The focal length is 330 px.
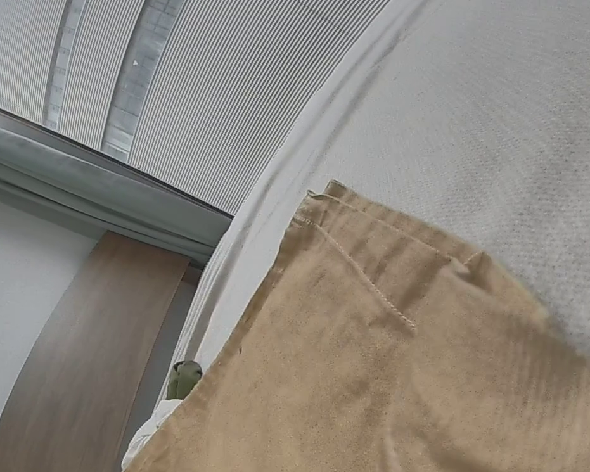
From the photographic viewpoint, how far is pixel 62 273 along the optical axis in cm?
123.5

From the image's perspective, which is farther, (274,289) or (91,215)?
(91,215)

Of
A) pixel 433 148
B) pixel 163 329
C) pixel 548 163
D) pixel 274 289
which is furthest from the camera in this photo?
pixel 163 329

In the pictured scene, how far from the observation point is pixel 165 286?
4.311ft

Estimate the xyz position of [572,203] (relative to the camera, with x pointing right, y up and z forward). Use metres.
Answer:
(0.063, 0.012, 0.061)

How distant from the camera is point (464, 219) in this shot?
0.095 metres

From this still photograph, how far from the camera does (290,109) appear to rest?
1.161m

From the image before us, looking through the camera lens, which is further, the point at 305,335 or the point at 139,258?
the point at 139,258

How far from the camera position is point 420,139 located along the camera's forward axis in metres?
0.156

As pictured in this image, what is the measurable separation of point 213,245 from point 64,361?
2.315 ft

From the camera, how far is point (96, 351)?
1011 millimetres

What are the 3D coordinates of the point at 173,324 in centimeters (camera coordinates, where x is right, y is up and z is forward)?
(-48.0, -32.2, 124.6)

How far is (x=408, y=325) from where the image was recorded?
0.095 m

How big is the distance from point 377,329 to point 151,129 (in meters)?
1.372

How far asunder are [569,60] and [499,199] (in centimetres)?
6.0

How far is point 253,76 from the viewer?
3.676 ft

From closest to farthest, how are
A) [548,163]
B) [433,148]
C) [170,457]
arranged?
[548,163]
[433,148]
[170,457]

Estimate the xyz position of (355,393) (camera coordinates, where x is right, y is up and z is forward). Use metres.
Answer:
(0.019, -0.051, 0.099)

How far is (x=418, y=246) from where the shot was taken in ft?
0.341

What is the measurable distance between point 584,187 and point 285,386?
13.4 centimetres

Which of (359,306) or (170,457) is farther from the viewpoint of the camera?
(170,457)

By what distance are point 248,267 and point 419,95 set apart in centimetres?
29.5

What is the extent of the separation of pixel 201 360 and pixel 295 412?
1.347 ft
